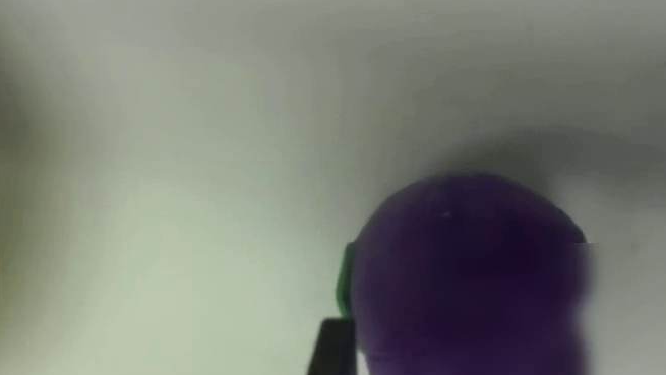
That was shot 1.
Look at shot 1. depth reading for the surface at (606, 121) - 0.222 metres
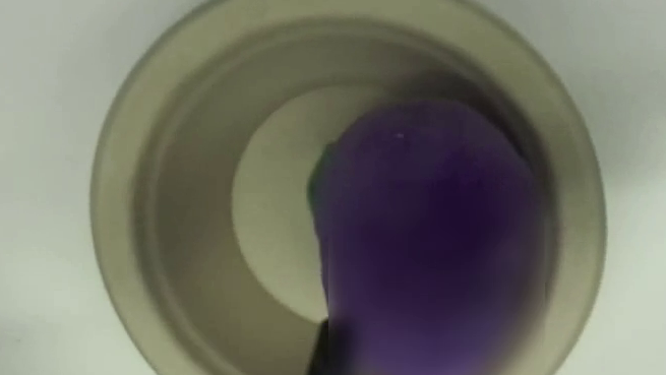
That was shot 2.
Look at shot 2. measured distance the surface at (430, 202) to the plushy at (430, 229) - 0.006 metres
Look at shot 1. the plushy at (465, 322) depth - 0.172 metres
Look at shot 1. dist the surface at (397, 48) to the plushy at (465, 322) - 0.090 metres
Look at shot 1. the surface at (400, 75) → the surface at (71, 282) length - 0.126 metres
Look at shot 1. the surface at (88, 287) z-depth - 0.251 metres
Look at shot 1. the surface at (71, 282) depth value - 0.251 metres
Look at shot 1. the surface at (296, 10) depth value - 0.225 metres
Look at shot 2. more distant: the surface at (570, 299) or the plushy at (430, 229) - The surface at (570, 299)
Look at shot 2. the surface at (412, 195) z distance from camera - 0.176 metres
